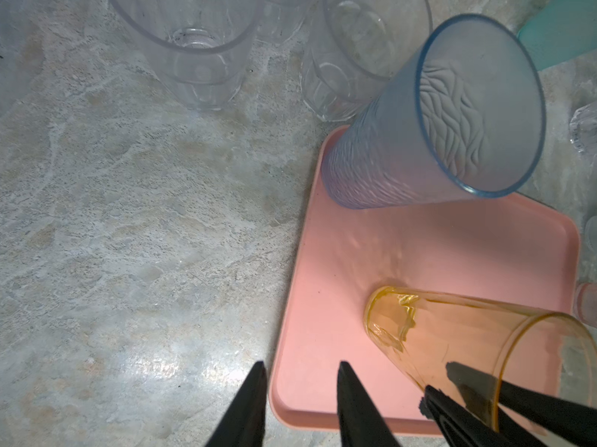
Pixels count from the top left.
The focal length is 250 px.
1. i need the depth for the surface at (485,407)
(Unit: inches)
About 5.0 inches from the camera.
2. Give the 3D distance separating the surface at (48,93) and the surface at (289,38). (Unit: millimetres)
Roughly 199 millimetres.
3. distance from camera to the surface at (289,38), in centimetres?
Approximately 24.3 centimetres.
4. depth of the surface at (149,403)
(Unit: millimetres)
Estimated at 202 millimetres.
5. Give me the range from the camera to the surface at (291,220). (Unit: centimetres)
I'd estimate 23.8 centimetres.
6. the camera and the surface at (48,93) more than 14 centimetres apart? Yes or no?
yes
